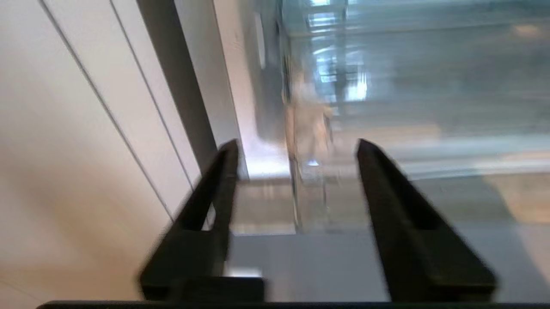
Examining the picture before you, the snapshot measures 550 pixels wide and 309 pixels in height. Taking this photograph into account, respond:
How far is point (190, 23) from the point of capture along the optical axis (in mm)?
216

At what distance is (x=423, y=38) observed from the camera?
0.253m

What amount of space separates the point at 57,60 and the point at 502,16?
15.22 inches

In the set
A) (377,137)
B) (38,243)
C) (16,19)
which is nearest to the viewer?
(16,19)

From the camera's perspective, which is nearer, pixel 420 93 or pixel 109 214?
pixel 420 93

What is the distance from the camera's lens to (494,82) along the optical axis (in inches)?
11.02

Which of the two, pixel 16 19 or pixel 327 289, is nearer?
pixel 16 19

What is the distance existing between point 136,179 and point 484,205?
0.409m

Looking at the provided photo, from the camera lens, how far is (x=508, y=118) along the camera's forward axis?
30.3cm

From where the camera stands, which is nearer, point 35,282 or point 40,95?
point 40,95

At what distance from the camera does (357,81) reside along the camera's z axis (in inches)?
11.20

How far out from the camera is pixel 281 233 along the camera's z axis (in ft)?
0.968

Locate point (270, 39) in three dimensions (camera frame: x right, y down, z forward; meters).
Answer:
(-0.008, -0.100, 0.251)

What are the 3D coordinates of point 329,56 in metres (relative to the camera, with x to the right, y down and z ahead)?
(0.049, -0.090, 0.268)

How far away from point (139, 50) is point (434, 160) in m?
0.331

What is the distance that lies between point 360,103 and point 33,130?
0.356 m

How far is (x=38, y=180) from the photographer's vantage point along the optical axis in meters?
0.360

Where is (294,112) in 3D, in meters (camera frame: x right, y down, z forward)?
(0.018, -0.042, 0.302)

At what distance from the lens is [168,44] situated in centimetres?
25.4

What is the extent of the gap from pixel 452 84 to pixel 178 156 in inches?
12.10

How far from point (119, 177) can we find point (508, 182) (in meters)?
0.468

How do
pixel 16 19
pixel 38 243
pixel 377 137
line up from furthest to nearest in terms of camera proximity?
pixel 38 243
pixel 377 137
pixel 16 19

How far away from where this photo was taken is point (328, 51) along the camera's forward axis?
26.5 cm
